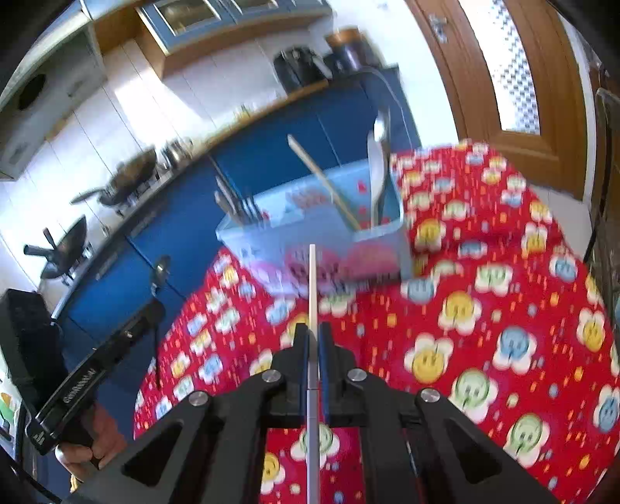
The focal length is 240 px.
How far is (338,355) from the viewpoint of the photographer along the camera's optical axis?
3.73 inches

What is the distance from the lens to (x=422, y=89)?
1009mm

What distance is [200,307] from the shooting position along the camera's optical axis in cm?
37.1

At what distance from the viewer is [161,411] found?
236 millimetres

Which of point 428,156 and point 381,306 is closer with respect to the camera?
point 381,306

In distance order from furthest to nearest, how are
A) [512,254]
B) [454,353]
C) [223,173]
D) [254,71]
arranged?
[254,71]
[223,173]
[512,254]
[454,353]

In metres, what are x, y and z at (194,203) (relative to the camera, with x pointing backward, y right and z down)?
(-0.691, -0.381, -0.215)

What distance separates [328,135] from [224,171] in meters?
0.487

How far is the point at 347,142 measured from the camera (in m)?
0.983

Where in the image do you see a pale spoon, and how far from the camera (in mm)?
(378,171), 187 mm

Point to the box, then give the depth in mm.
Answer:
[383, 240], 196 mm

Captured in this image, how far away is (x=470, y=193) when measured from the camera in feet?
0.858

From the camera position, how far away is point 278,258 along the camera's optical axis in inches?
9.47

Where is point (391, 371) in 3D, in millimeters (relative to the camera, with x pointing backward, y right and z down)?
(-169, 64, 81)

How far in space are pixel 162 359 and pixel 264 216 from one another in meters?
0.285

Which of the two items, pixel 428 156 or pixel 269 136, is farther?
pixel 269 136

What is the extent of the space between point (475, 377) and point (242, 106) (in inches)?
55.85

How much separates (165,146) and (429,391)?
1257mm

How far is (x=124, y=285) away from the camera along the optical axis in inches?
24.05

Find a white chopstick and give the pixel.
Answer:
(312, 283)
